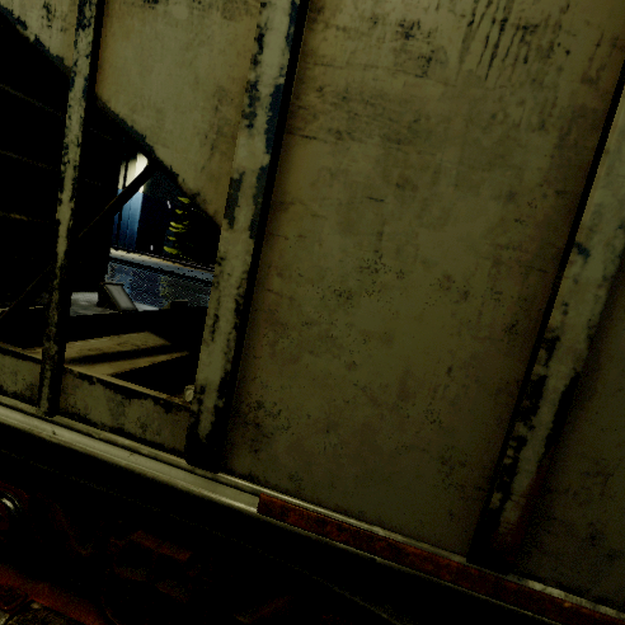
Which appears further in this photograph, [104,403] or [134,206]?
[134,206]

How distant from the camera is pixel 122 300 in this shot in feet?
14.5

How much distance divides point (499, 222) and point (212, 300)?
3.43 ft

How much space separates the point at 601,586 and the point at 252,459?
1331 millimetres

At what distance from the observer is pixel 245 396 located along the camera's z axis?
5.33ft

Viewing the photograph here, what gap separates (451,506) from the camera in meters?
1.43

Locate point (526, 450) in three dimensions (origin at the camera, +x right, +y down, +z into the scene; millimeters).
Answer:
(702, 455, 1281)

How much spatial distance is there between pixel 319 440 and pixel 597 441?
37.8 inches

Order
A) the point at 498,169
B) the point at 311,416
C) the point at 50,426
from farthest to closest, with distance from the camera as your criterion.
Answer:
the point at 50,426
the point at 311,416
the point at 498,169

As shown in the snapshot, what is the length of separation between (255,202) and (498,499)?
1.32 meters

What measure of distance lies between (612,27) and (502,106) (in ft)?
1.16

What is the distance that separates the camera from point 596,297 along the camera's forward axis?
121 centimetres

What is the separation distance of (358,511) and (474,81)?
156 cm

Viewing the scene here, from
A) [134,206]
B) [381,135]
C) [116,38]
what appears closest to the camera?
[381,135]

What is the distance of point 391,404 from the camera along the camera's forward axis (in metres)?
1.47

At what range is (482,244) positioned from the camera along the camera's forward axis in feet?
4.47

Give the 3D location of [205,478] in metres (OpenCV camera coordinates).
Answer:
(-0.45, 0.71, 1.69)

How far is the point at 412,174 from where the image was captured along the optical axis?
141 centimetres

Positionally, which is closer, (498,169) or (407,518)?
(498,169)

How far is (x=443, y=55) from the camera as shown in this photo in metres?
1.37

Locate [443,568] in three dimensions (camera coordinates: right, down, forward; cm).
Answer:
(48, 95, 142)

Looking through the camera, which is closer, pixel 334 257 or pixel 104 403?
pixel 334 257

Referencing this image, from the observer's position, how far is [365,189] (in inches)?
57.4
